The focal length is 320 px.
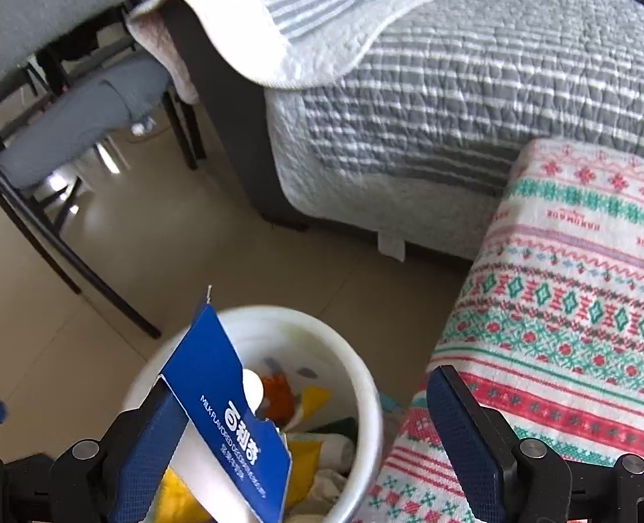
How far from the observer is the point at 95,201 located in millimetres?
1126

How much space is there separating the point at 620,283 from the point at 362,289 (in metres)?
0.473

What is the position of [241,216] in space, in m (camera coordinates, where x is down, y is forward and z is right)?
(-0.106, 0.838, -0.187)

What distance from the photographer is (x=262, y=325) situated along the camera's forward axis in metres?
0.264

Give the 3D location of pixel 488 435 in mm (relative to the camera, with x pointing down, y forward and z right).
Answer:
(41, 74, 40)

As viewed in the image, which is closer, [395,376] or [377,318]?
[395,376]

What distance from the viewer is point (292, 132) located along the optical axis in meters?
0.477

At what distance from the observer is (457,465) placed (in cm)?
8.2

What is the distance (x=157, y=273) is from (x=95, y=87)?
1.467 ft

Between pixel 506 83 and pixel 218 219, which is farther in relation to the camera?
pixel 218 219

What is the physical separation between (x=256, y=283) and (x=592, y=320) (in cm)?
59.9

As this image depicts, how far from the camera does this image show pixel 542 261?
0.202 metres

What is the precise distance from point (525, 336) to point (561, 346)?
2.3cm

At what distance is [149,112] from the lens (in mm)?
498

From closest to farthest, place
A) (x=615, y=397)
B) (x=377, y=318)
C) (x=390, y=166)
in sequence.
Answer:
(x=615, y=397), (x=390, y=166), (x=377, y=318)

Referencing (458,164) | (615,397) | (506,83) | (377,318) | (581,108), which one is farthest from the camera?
(377,318)

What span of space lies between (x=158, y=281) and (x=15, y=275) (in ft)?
2.240

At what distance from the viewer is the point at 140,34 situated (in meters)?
0.457

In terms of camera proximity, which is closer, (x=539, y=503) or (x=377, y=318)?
(x=539, y=503)

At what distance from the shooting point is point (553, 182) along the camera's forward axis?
235 mm

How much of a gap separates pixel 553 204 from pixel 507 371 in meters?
0.132

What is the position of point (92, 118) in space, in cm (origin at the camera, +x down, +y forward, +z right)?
(-22.0, 45.3, -34.9)

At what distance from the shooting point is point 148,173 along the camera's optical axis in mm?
1136
